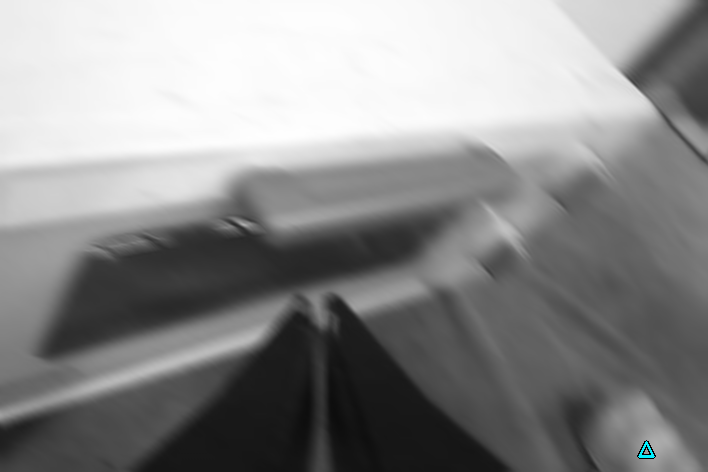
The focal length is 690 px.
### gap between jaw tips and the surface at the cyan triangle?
42 centimetres

